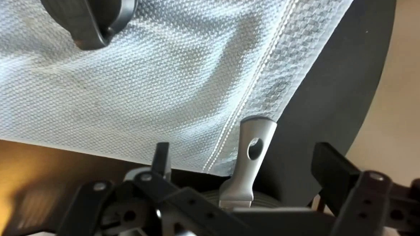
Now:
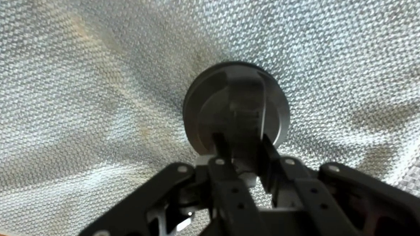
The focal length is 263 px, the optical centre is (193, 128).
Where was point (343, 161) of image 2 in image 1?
[216, 35]
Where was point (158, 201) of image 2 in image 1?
on the gripper
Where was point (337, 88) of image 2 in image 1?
out of view
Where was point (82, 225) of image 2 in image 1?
[9, 117]
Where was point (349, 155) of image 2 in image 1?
[221, 28]
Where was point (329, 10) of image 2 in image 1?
out of view
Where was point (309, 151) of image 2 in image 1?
[181, 27]
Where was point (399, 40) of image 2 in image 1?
out of view
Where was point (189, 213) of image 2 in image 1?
moved
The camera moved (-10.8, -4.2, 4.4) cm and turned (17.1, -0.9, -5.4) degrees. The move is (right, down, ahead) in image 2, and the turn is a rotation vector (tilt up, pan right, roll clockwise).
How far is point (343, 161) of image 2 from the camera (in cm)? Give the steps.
Same point in image 1: (216, 35)
Lens distortion: small
Corrected for the turn = (216, 35) rotated by (-17.1, 0.9, 5.4) degrees = (223, 119)
Shift in x = 223 - 343 = -120 px
Pixels from centre = 223 - 193 = 30 px
Depth = (focal length * move right - pixels from centre * move ahead) / shift = (263 * (-10.8) - 30 * 4.4) / (-120) = (-2840.4 - 132) / (-120) = -2972.4 / (-120) = 24.8 cm
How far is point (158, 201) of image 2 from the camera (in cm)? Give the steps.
Same point in image 1: it moves with the camera, so can't triangulate
Depth: about 9.9 cm
